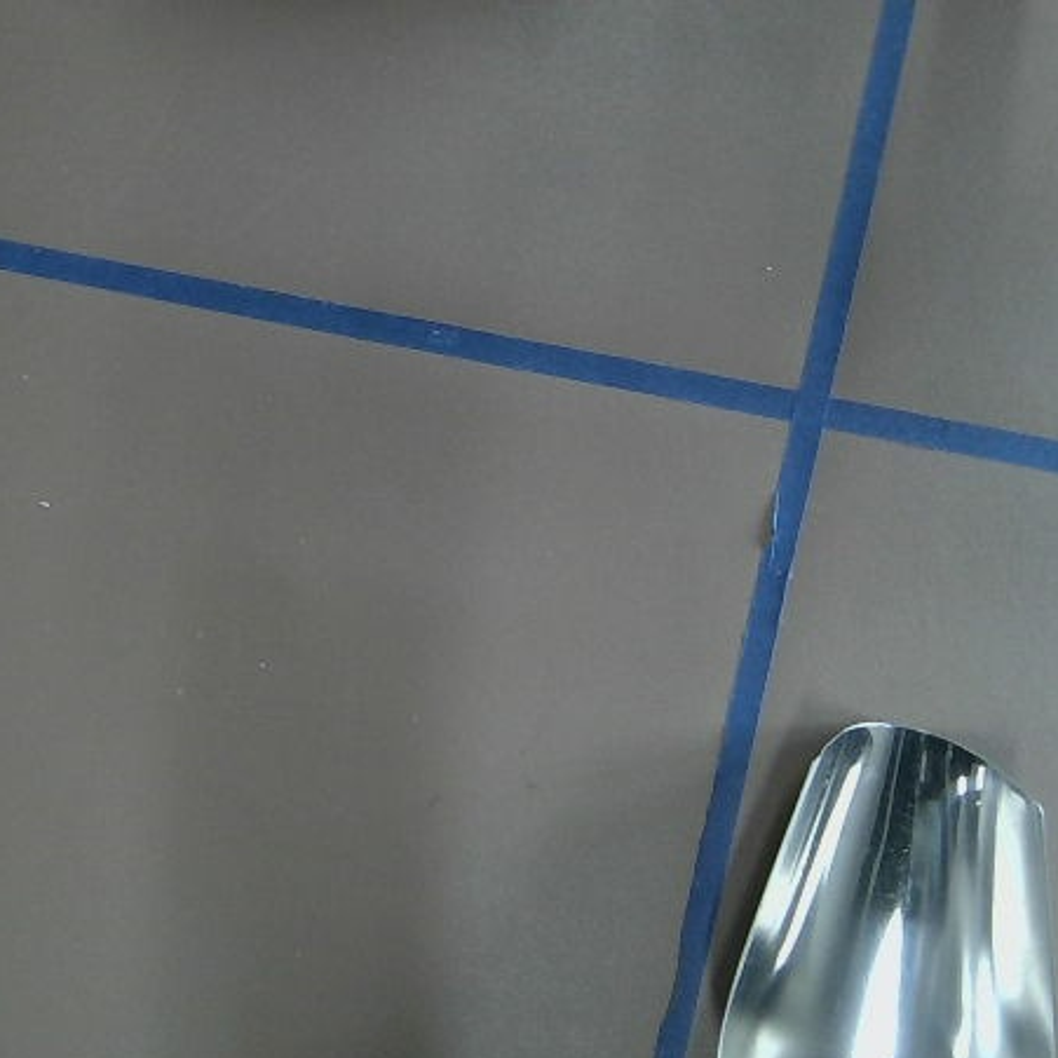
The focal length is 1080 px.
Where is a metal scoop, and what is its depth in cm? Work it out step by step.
Position in the image: (890, 937)
Opposite edges: (751, 924), (1047, 924)
Apparent size = 1047 - 751 = 296 px
Physical size ~ 8.9 cm
Distance = focal length * physical size / apparent size = 1080 * 8.9 / 296 = 32.5 cm
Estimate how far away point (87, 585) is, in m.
0.363
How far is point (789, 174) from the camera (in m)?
0.344
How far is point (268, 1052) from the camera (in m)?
0.362
